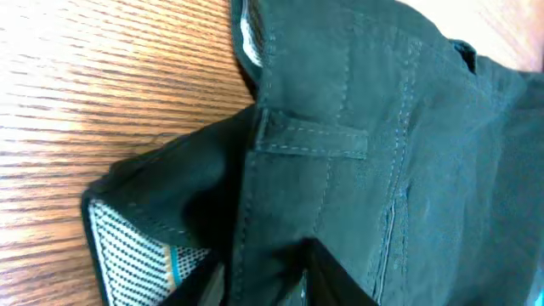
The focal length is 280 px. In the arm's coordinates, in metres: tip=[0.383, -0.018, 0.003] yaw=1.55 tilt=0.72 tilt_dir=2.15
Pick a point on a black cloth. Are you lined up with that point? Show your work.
Black cloth: at (357, 144)
Spot straight below the gripper: (269, 251)
Error right in the picture ≈ 0.053 m
Error up in the picture ≈ 0.036 m
Picture right, in the arm's axes = (cos(yaw), sin(yaw)) = (cos(1.55), sin(1.55)) = (0.021, 1.000)
Picture up, in the arm's axes = (-sin(yaw), cos(yaw)) = (-1.000, 0.021)
Move = error right × picture right + error up × picture up = 0.053 × (0.021, 1.000) + 0.036 × (-1.000, 0.021) = (-0.035, 0.054) m
New position = tip + move = (0.383, -0.018) + (-0.035, 0.054) = (0.348, 0.036) m
Distance to move = √((-0.035)² + 0.054²) = 0.064 m
Lined up (within 0.02 m)? 0.064 ≥ 0.02, so no
